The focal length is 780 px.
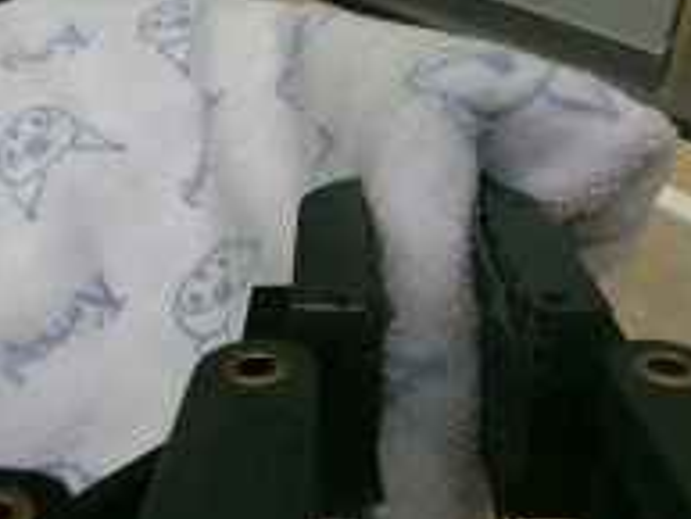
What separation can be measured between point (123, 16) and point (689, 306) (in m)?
0.199

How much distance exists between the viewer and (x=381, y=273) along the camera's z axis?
0.090 metres

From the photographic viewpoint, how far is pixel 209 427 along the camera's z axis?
0.203 feet

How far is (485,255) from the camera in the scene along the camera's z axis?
0.086 meters

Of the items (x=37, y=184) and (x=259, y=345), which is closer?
(x=259, y=345)

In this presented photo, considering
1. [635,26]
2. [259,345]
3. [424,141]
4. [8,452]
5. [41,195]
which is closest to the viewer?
[259,345]

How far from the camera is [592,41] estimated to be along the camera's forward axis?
140.5 cm

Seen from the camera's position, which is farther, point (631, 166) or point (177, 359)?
point (177, 359)

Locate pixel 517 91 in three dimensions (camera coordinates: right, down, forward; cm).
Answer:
(2.1, -2.1, 9.4)

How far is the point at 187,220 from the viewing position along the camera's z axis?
0.155 meters

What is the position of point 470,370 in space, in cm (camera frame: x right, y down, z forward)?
(1.4, 1.2, 8.6)

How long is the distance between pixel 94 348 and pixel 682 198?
0.192 m

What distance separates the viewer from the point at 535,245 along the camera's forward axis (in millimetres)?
83

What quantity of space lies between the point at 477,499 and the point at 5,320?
0.297ft

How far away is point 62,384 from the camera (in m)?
0.134

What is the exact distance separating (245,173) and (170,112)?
0.032m

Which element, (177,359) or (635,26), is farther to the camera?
(635,26)

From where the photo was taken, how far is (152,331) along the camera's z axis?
0.463ft

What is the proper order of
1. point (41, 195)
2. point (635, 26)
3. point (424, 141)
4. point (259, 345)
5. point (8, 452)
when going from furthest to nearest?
point (635, 26) > point (41, 195) > point (8, 452) > point (424, 141) > point (259, 345)

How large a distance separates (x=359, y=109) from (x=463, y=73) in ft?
0.055

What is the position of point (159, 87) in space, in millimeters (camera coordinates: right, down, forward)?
(-40, -38, 167)

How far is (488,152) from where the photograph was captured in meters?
0.097

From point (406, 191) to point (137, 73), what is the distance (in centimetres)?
9.9
